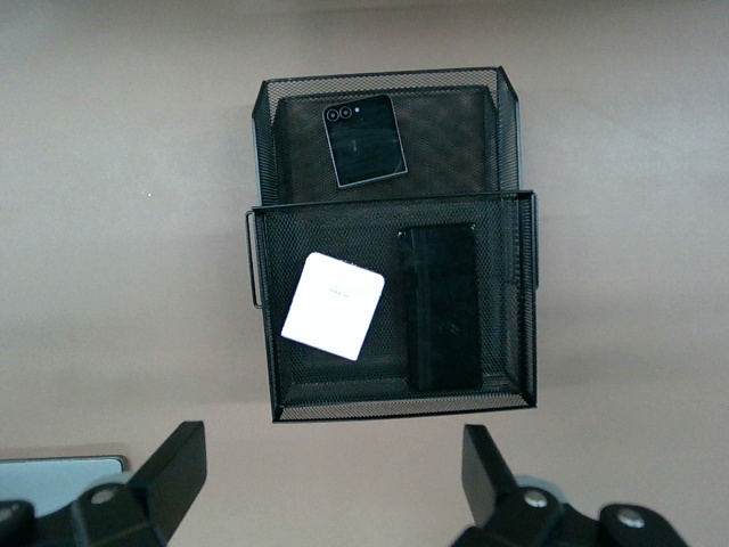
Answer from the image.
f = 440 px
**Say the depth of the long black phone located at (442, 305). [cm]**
40.7 centimetres.

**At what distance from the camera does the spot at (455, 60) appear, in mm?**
516 millimetres.

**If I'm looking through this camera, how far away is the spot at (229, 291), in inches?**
21.6 inches.

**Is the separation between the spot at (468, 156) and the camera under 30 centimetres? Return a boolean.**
False

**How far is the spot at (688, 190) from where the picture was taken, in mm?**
530 millimetres.

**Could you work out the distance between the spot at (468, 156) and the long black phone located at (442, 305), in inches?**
8.4 inches.

